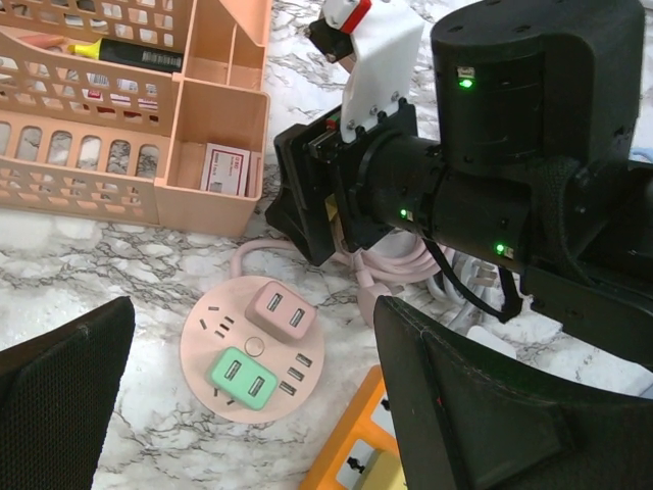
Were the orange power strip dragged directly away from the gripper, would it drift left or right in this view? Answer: right
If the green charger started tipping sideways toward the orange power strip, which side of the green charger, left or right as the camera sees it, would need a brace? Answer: right
